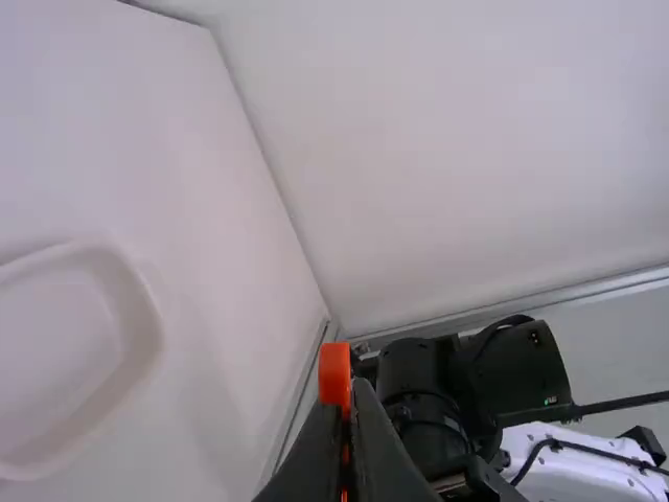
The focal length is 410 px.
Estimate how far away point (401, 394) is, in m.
0.26
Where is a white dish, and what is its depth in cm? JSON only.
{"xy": [82, 329], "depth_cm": 37.0}
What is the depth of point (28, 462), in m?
0.28
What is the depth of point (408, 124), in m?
0.85
